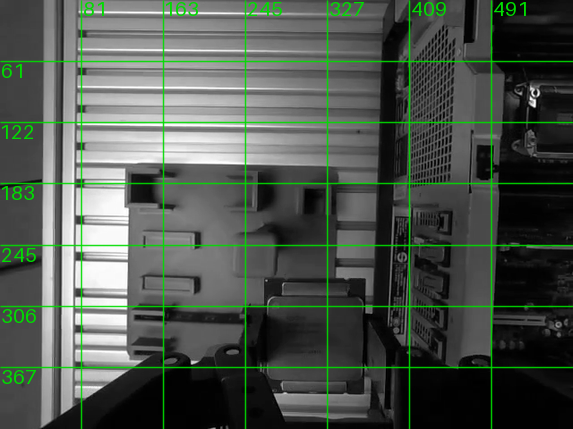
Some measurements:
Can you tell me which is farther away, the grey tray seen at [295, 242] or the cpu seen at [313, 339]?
the grey tray

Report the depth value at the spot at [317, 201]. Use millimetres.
around 355 millimetres

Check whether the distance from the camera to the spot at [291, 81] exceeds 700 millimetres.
no

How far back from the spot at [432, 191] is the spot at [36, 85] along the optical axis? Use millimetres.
around 942 millimetres

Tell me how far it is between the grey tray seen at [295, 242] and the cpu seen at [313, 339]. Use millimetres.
around 216 millimetres

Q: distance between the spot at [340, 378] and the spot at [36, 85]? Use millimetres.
around 1462 millimetres

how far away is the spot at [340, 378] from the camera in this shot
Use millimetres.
around 155 millimetres

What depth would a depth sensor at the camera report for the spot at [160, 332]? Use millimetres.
around 373 millimetres

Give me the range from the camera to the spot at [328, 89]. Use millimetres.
around 370 millimetres

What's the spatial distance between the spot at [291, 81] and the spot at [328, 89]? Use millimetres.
around 40 millimetres

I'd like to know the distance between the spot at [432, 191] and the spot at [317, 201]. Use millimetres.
around 124 millimetres

